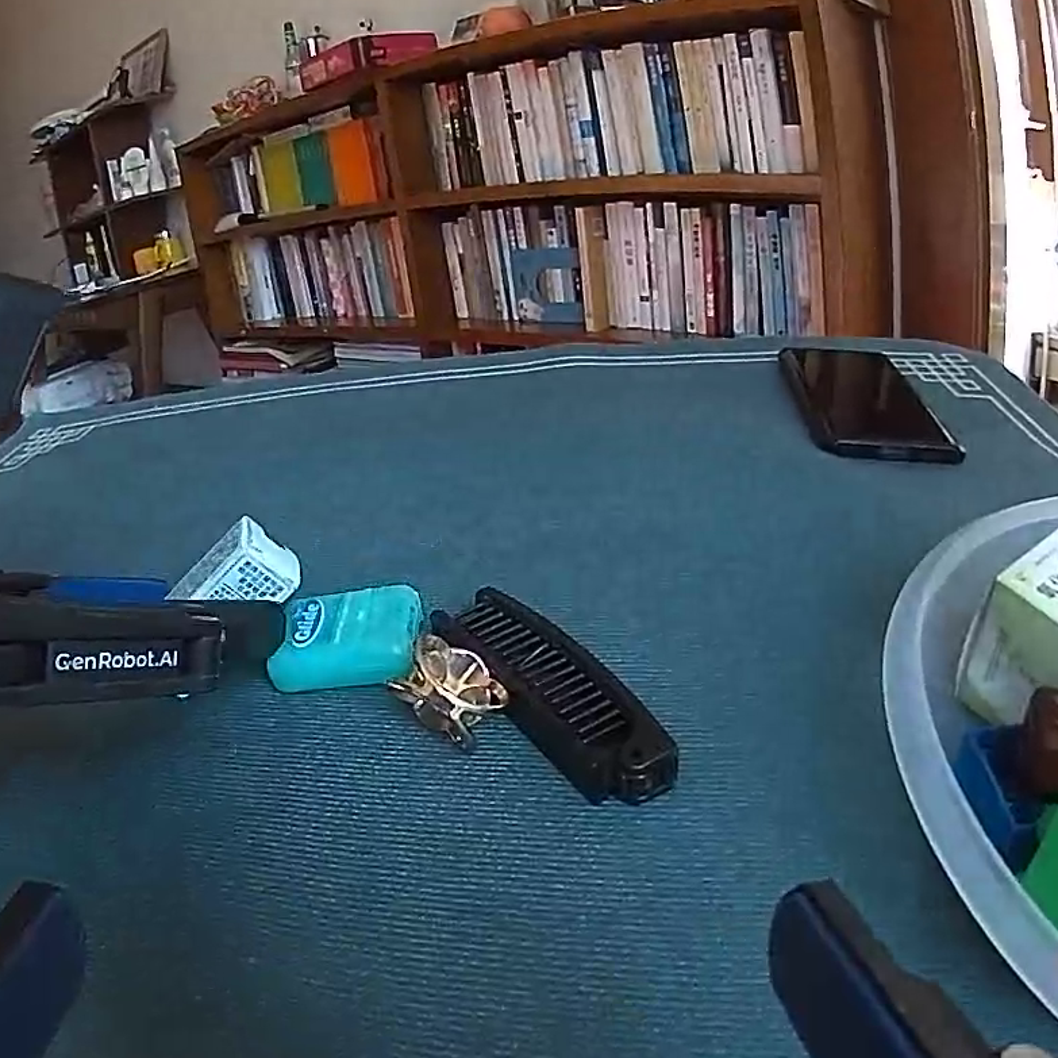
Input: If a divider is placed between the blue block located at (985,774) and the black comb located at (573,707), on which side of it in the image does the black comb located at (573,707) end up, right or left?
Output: left
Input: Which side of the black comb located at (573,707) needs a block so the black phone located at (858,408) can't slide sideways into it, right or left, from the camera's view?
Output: right
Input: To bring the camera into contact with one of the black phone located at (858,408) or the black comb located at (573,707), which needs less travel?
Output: the black comb
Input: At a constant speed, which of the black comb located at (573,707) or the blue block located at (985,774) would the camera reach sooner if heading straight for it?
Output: the blue block
